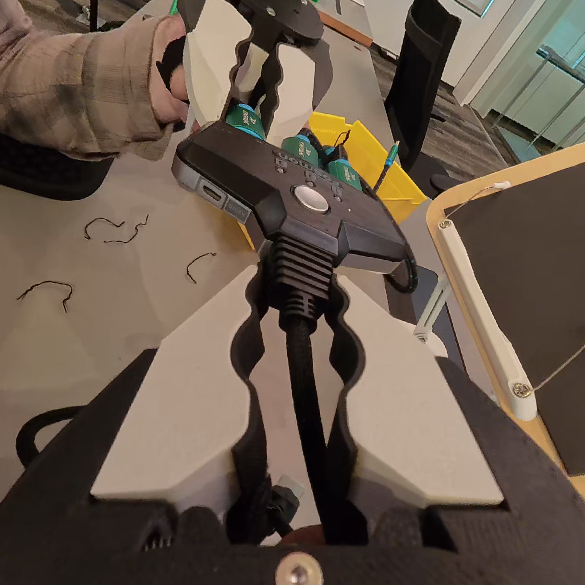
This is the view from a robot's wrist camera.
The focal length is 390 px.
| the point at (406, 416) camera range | 8 cm |
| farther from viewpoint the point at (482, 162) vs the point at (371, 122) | The point at (482, 162) |
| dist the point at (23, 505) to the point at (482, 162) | 436 cm |
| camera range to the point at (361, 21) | 190 cm |
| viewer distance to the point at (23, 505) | 6 cm |
